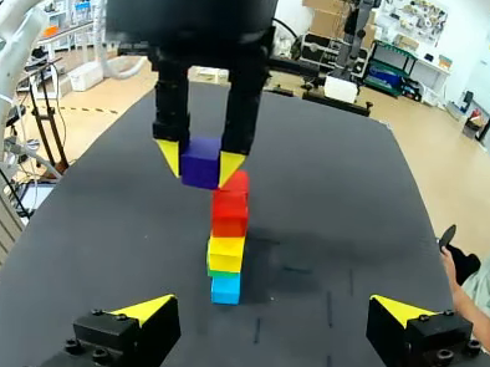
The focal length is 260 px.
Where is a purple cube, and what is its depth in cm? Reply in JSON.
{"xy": [200, 162], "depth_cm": 19.3}
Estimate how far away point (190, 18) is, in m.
0.069
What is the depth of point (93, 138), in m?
1.499
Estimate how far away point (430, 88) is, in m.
3.325
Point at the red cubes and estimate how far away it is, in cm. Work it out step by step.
Position in the image: (230, 207)
Endpoints: (213, 204), (246, 204)
Span in the image = 246 - 213 = 33 px
Physical span ≈ 2.9 cm
Distance from the camera = focal length * physical span / span in the image = 260 * 2.9 / 33 = 22.8 cm
